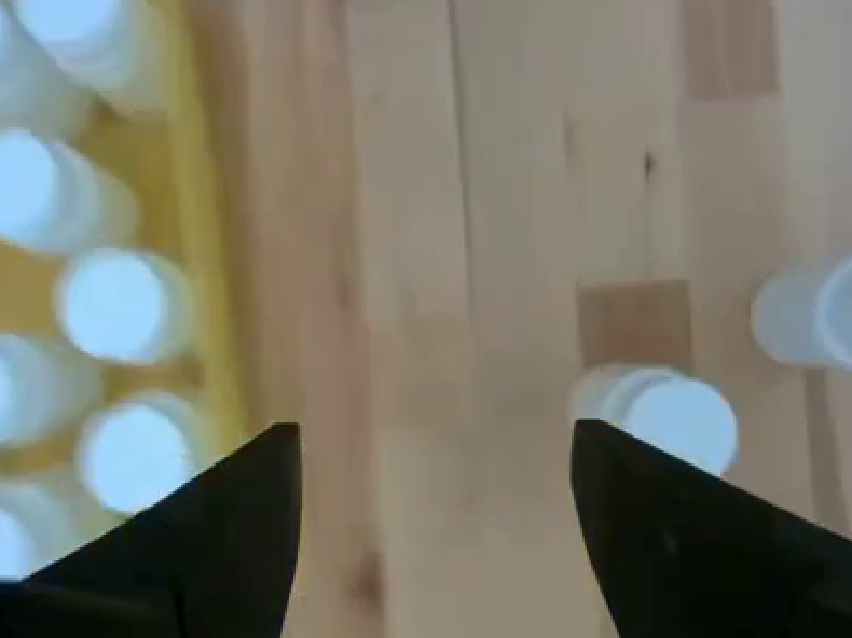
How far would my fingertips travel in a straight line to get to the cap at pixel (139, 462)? About 146 millimetres
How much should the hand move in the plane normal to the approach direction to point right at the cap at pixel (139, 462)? 88 millimetres to the left, 60 millimetres down
